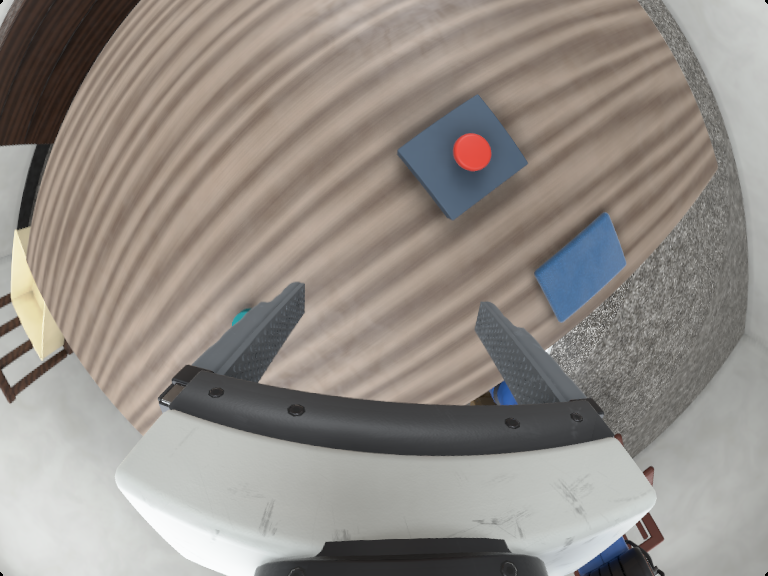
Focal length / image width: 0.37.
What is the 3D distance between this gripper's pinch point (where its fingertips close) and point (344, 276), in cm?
20.5

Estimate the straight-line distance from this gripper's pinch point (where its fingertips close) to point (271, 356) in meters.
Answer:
0.095

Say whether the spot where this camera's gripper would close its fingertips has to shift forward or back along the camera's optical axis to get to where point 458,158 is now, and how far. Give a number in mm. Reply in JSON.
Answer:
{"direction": "forward", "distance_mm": 80}

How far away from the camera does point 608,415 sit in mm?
1469

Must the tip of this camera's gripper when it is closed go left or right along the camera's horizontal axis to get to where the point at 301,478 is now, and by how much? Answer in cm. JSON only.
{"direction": "left", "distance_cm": 2.2}

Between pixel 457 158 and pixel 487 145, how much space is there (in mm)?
39

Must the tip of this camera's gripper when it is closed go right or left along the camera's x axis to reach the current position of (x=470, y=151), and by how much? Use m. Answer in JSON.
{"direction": "right", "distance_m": 0.090}

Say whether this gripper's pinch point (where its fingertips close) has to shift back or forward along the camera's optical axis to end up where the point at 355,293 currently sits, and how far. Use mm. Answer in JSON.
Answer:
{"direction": "forward", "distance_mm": 201}

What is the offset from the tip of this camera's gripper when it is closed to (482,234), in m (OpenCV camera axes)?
(0.130, -0.088, 0.170)

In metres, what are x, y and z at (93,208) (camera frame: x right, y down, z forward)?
(-0.604, -0.165, 0.362)

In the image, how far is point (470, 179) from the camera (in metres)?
0.322

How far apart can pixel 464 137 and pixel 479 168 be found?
39 mm

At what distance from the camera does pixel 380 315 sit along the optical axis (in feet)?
1.374

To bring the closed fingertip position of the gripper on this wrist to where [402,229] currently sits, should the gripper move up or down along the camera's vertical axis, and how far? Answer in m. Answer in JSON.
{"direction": "up", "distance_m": 0.092}

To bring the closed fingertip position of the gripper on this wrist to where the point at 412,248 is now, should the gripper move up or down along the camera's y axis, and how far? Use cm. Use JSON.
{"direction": "up", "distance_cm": 6.8}

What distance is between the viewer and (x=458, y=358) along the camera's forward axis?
441mm

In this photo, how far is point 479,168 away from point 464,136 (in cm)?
4.0

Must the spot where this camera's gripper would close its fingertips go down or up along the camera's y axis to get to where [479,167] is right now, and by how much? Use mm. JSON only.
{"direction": "up", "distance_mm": 149}

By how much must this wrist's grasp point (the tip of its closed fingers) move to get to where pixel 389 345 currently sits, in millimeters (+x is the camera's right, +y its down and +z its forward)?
(2, 74, 227)

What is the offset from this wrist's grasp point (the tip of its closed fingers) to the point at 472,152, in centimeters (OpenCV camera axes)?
(9.2, -16.4, 7.7)
